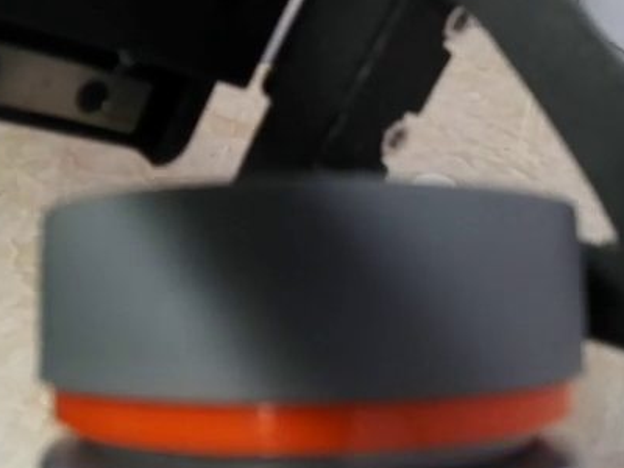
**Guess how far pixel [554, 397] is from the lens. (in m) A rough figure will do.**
around 0.06 m

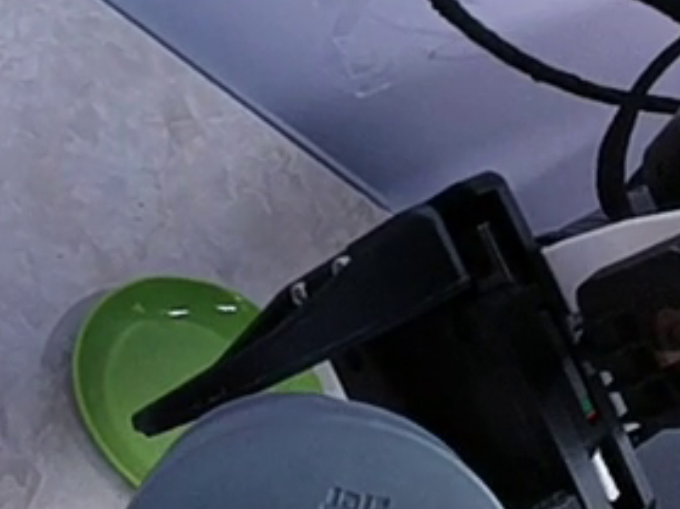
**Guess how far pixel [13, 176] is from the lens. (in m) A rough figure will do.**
around 0.49 m

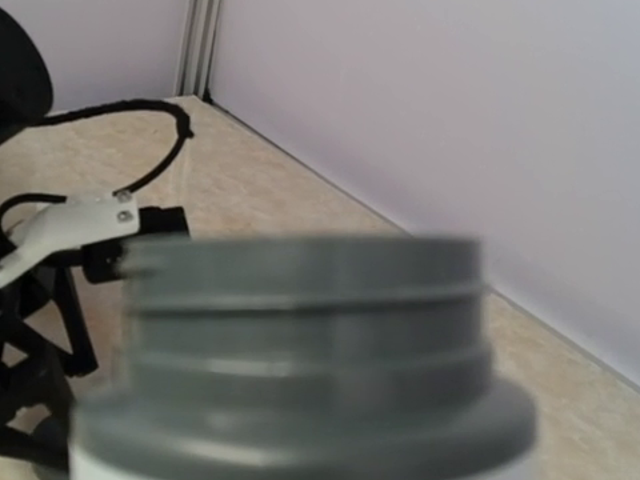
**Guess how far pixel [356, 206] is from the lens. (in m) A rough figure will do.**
around 0.74 m

